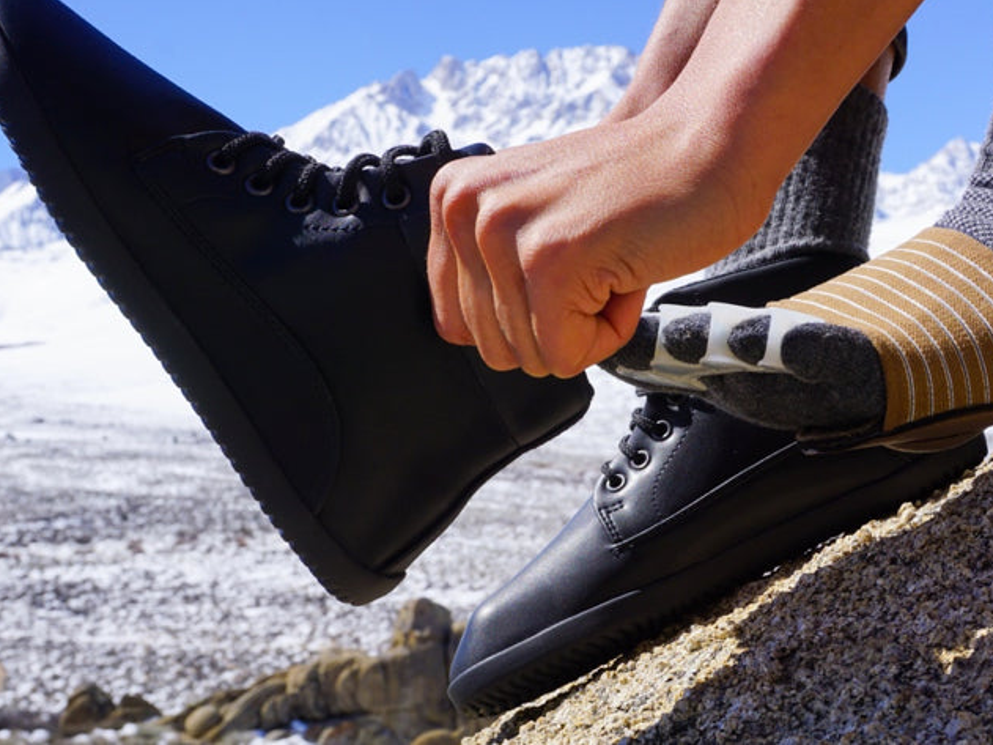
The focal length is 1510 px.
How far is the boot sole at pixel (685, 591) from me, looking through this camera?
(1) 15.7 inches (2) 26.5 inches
2

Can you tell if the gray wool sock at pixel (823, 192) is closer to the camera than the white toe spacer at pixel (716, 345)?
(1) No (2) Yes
1

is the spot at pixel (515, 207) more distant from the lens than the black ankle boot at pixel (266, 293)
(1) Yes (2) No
2

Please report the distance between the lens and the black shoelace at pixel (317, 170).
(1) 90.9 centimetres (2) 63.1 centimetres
2

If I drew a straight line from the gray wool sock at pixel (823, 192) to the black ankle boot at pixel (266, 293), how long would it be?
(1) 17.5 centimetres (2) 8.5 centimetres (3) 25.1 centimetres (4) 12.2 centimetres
3

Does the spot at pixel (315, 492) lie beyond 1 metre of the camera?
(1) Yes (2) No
2

